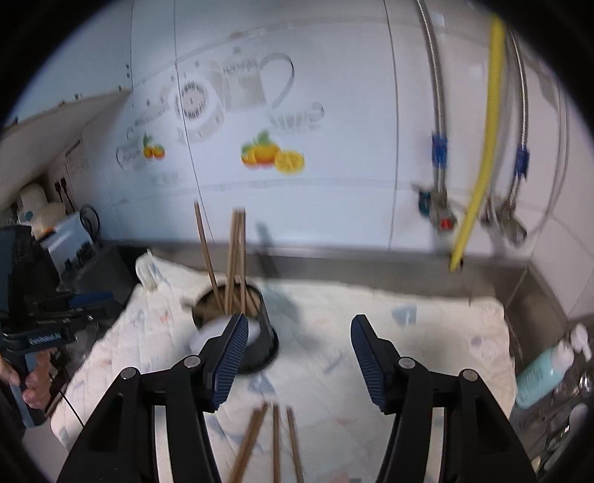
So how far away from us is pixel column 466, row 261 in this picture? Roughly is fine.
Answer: 12 in
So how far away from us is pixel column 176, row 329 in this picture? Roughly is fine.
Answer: 15 in
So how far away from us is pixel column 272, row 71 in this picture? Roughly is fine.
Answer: 9 in
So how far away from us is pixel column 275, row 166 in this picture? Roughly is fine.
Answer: 13 in
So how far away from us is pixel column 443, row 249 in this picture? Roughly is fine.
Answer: 13 in
